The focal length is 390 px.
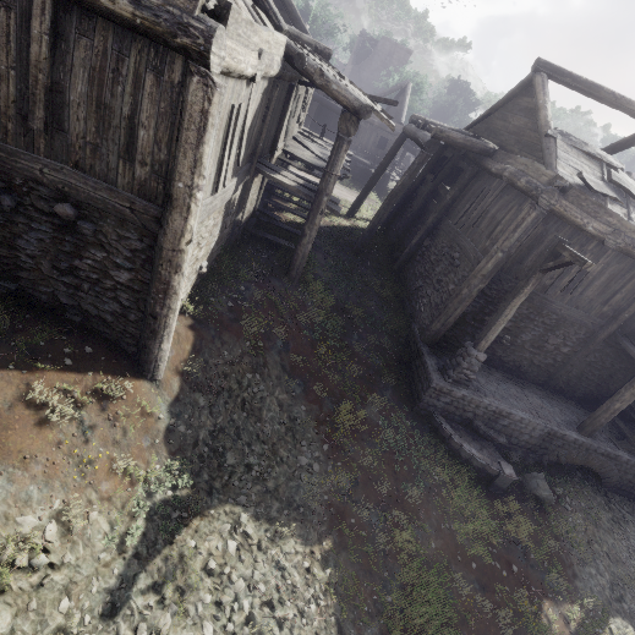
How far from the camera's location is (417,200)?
18987 millimetres

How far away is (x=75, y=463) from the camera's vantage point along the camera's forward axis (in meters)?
5.77

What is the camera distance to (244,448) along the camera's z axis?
8.50 m

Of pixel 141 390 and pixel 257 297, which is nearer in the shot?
pixel 141 390

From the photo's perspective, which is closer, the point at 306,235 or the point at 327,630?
the point at 327,630

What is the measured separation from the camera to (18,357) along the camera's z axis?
5868 mm

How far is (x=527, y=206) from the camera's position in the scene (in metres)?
11.1

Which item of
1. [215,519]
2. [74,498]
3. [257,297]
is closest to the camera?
[74,498]

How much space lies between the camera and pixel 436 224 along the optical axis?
15918 millimetres

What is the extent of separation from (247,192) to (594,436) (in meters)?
13.3

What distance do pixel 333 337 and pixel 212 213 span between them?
5.81 metres

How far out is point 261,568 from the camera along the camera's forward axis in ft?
23.2

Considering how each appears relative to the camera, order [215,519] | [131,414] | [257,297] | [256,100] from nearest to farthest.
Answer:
[131,414] → [215,519] → [256,100] → [257,297]

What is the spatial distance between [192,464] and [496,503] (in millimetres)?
7906

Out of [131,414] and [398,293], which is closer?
[131,414]

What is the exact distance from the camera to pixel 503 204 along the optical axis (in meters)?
12.3

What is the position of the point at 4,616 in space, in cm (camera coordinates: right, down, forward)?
(-364, 347, 451)

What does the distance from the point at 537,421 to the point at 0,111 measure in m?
14.0

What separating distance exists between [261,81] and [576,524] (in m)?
14.2

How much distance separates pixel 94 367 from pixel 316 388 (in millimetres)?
5512

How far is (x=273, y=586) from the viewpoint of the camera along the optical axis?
6.94m

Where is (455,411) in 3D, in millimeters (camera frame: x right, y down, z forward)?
(4073, 2782, 11597)

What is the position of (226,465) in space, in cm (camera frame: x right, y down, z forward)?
(-186, 304, 801)
